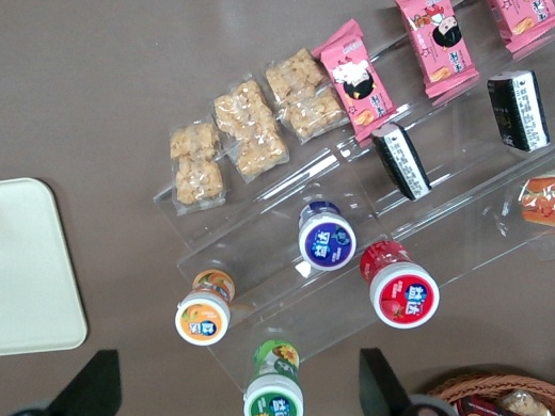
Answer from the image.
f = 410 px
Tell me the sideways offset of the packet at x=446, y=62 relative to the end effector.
Right 20.3 cm.
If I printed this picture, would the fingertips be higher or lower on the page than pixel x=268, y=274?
Lower.
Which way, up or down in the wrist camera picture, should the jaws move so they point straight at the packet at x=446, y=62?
Up.
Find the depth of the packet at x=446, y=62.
44.9 cm.
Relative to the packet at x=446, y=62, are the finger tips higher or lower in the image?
Lower.
